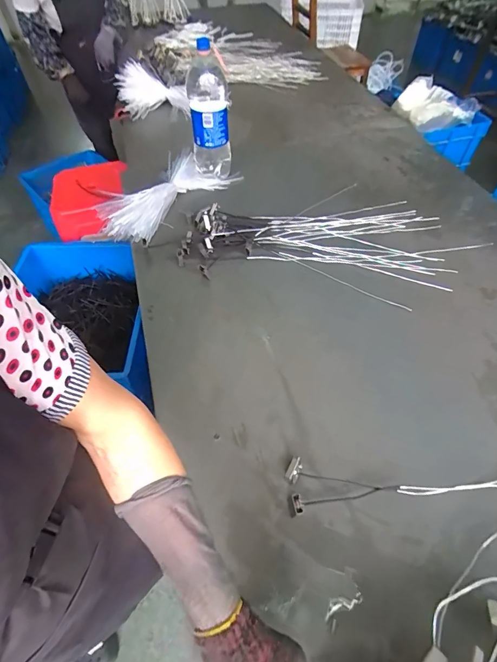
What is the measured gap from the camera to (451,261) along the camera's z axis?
831 mm

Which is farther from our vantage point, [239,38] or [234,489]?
[239,38]

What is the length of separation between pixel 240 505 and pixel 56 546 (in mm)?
275

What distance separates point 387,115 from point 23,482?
160.9cm

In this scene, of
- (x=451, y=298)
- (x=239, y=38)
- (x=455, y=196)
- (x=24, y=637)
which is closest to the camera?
(x=24, y=637)

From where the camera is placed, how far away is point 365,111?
139.8cm

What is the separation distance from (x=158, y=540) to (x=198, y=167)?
3.247 feet

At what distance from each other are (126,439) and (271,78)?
1.673m

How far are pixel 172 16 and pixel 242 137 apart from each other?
1513mm

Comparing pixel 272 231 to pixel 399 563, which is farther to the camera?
pixel 272 231

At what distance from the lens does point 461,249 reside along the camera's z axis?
83.6cm

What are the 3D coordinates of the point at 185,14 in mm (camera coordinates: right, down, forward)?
(-375, -1900, 2127)

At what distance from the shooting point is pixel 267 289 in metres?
0.795

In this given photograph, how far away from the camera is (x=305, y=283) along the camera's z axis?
80.4 cm

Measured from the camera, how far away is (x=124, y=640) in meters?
1.010

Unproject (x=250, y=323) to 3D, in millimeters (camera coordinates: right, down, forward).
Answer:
(4, -17, 750)

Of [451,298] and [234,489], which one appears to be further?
[451,298]

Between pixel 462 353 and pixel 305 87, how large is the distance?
143.7 cm

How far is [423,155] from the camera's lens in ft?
3.627

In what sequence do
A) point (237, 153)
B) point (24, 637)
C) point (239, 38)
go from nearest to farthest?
point (24, 637), point (237, 153), point (239, 38)

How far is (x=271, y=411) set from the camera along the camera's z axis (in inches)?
24.50

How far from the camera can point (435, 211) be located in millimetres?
1001

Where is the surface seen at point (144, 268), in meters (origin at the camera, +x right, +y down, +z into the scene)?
(-0.248, -0.149, 0.848)
